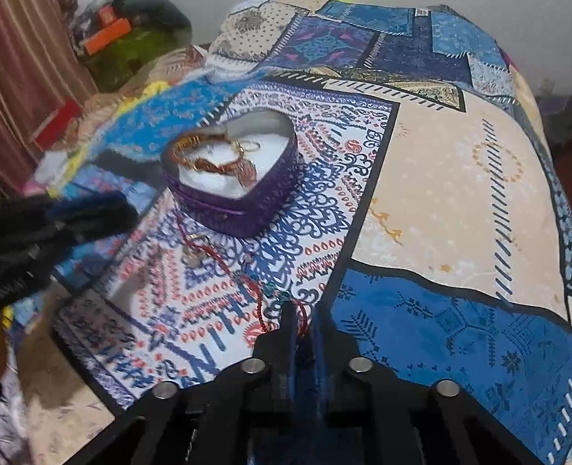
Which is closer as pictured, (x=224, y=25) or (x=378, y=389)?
(x=378, y=389)

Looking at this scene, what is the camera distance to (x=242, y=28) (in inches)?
20.73

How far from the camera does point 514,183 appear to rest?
18.1 centimetres

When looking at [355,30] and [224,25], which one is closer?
[355,30]

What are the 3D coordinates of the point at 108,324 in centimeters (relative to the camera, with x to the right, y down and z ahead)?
(-11.6, 5.8, 14.9)

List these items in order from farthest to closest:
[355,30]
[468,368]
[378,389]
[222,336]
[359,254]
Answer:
[355,30] → [359,254] → [222,336] → [468,368] → [378,389]

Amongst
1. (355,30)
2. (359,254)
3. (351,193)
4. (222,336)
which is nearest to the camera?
(222,336)

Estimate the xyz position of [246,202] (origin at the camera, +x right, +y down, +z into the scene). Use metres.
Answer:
(-0.022, -0.017, 0.156)

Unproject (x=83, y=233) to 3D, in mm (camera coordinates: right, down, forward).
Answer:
(-110, 0, 123)

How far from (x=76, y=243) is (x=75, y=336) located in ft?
0.238

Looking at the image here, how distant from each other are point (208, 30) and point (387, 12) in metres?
1.281

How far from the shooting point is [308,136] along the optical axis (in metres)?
0.237

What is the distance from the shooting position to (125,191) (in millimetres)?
227

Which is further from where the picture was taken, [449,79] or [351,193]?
[449,79]

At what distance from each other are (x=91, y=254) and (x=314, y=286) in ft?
0.628

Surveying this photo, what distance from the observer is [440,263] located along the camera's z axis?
0.492ft

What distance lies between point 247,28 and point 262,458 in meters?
0.724

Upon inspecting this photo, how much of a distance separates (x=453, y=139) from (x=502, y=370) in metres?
0.206

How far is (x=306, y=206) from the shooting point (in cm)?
18.5

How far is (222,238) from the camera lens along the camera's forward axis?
0.179m

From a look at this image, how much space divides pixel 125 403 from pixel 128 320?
55 millimetres

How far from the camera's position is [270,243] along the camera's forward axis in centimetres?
17.0

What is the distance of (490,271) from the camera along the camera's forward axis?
0.140 m
